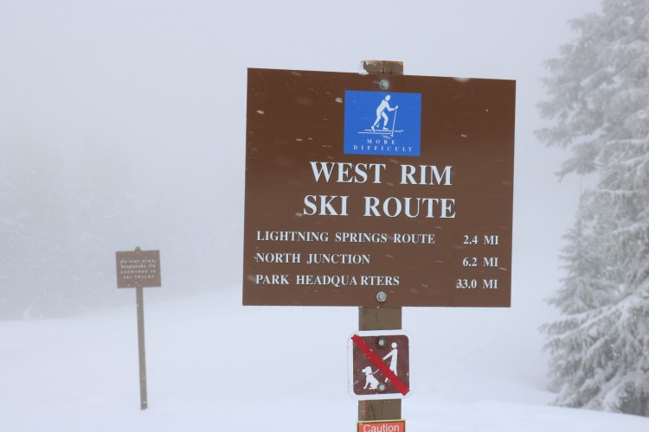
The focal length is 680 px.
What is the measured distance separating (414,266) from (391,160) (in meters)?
0.69

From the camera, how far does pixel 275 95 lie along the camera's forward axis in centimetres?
427

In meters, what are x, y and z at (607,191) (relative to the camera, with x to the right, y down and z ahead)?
(5.83, -0.51, 13.91)

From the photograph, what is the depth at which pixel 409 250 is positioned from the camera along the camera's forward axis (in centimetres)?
429

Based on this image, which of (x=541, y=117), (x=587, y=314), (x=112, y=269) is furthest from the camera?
(x=112, y=269)

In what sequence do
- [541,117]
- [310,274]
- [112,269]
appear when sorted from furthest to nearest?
1. [112,269]
2. [541,117]
3. [310,274]

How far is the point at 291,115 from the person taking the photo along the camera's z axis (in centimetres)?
427

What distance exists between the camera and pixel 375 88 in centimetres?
429

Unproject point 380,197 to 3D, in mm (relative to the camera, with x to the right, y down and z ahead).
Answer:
(354, -118, 4281)

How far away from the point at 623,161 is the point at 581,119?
5767mm

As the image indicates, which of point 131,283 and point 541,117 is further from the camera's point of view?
point 541,117

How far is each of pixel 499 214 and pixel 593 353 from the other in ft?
40.3

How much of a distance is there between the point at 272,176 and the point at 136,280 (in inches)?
380

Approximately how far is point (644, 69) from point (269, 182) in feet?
46.1

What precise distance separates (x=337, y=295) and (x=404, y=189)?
31.2 inches

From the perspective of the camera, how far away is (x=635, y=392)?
1446cm

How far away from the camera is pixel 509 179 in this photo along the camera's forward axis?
4352 millimetres

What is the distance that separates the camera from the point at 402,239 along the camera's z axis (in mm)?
4281

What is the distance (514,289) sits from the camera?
3659cm

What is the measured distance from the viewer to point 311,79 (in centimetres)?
427

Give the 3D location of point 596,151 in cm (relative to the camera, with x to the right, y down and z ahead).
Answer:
(753, -178, 1870)

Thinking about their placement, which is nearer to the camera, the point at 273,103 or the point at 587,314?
the point at 273,103
